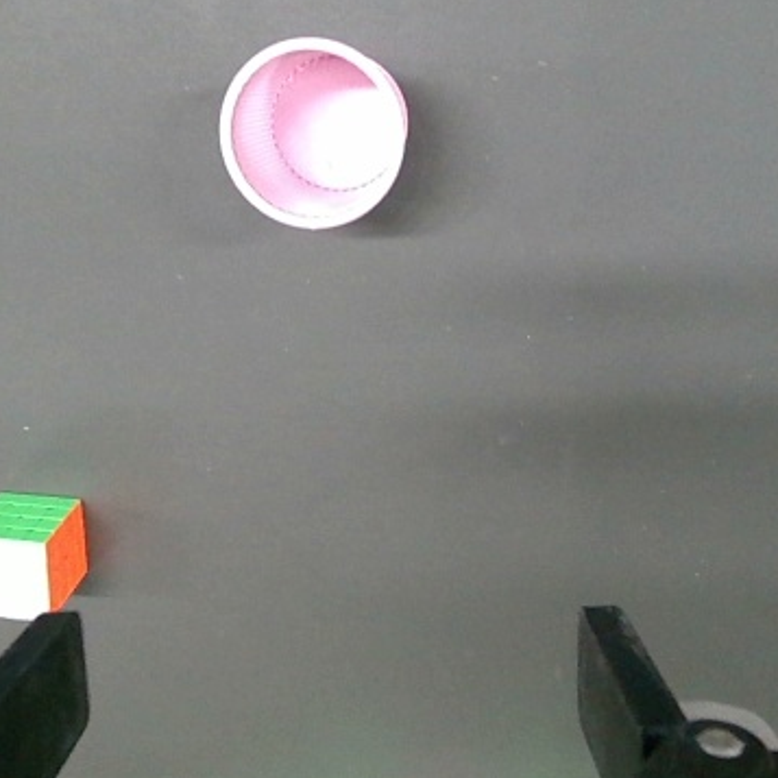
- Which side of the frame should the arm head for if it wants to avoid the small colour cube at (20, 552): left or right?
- Right.
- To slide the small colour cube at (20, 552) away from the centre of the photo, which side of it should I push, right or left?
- Right.
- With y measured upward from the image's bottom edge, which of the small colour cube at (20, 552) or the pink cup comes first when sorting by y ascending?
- The small colour cube.
